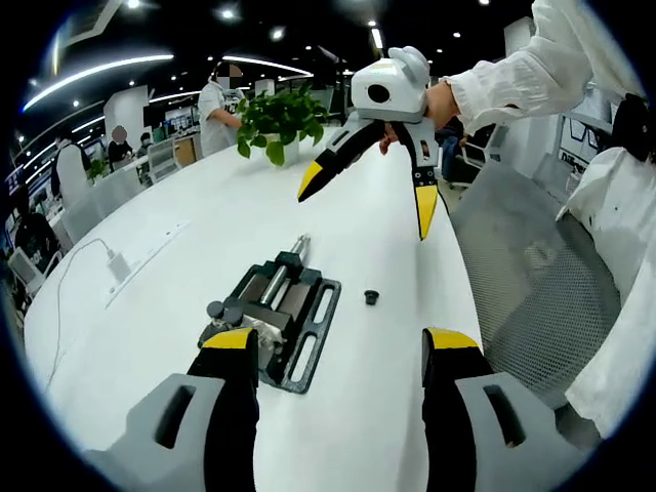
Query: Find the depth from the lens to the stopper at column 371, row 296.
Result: It's about 25 centimeters away.
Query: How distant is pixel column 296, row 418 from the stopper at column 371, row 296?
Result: It's about 16 centimeters.
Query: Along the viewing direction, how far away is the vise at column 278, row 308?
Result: Maybe 22 centimeters.
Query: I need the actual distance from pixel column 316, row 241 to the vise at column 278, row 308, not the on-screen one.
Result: Roughly 17 centimeters in a straight line.
